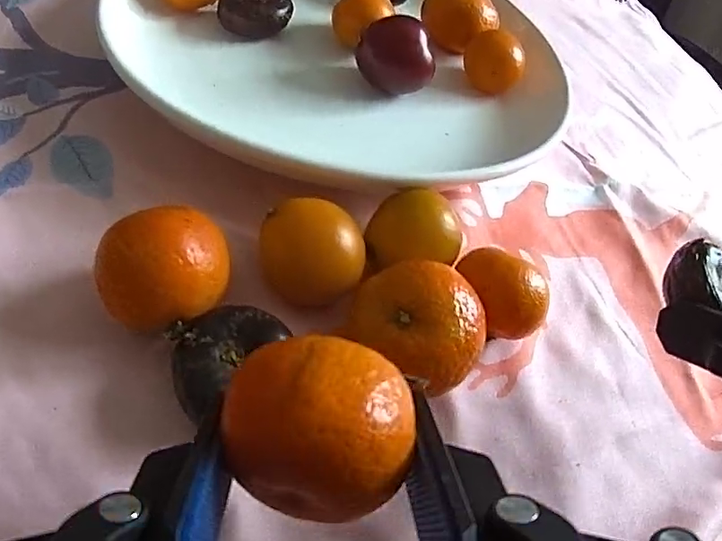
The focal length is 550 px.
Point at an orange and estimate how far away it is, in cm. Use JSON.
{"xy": [317, 427], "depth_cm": 9.4}
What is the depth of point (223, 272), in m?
0.170
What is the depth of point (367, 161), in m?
0.239
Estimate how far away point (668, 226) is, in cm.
26.0
